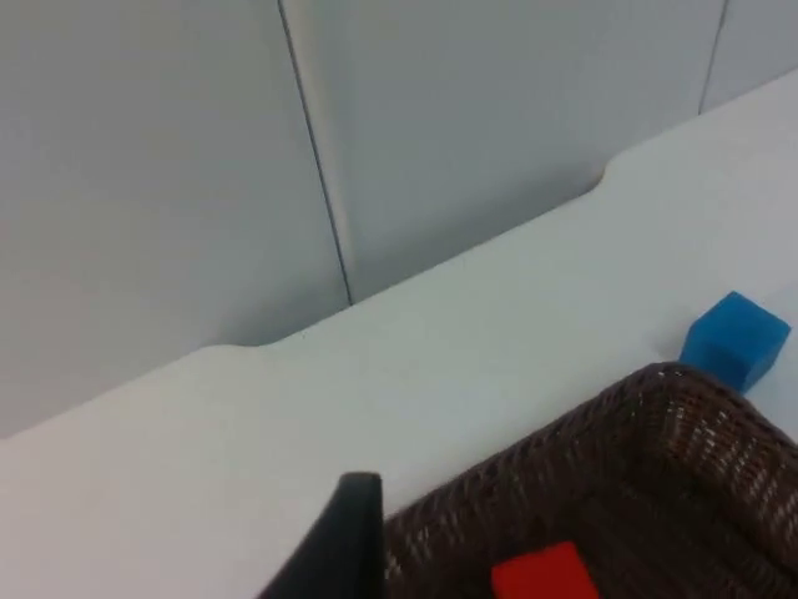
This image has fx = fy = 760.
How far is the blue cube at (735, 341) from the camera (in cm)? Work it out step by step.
Physical size ≈ 6.0 cm
Opposite edges: (697, 320), (772, 362)
Apparent size = √((772 - 697)² + (362 - 320)²) = 86 px
Distance = focal length · physical size / apparent size = 760 · 6.0 / 86 = 53.0 cm
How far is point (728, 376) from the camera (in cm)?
54.8
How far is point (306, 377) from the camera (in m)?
0.61
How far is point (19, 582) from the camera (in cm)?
52.3
